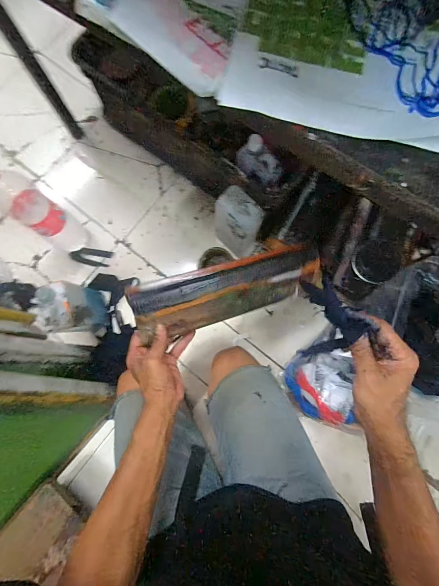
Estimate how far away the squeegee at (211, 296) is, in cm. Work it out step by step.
Edges: (134, 318), (320, 265)
Real size ≈ 31.9 cm
Size in pixels = √((320 − 134)² + (318 − 265)²) = 193 px
Focal length ≈ 290 px
Distance = focal length × real size / size in pixels = 290 × 31.9 / 193 = 47.9 cm
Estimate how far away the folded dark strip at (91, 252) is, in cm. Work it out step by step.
Edges: (69, 253), (110, 259)
Real size ≈ 11.2 cm
Size in pixels = √((110 − 69)² + (259 − 253)²) = 41 px
Distance = focal length × real size / size in pixels = 290 × 11.2 / 41 = 79.2 cm
